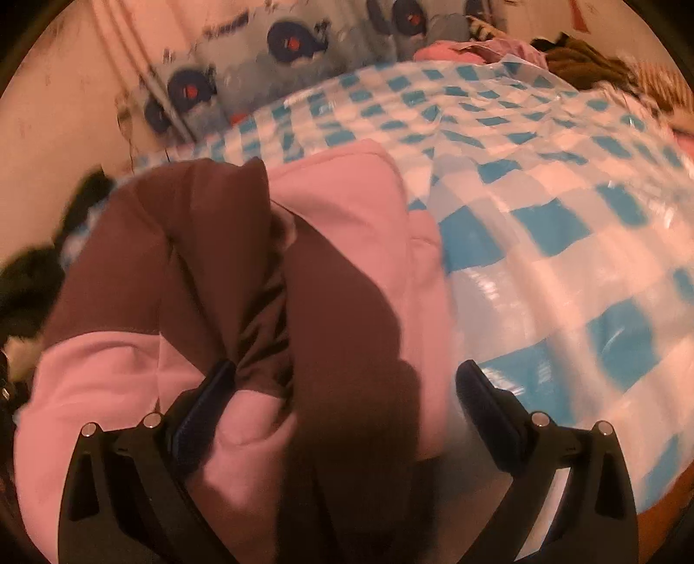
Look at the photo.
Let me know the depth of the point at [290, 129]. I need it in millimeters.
643 millimeters.
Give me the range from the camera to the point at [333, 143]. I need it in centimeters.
52.4 centimeters.
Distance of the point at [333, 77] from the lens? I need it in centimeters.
85.7 centimeters.
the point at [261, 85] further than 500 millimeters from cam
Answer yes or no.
Yes.
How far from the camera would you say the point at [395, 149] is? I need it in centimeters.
44.4 centimeters.
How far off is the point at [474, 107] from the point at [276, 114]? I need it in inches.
23.1 inches.
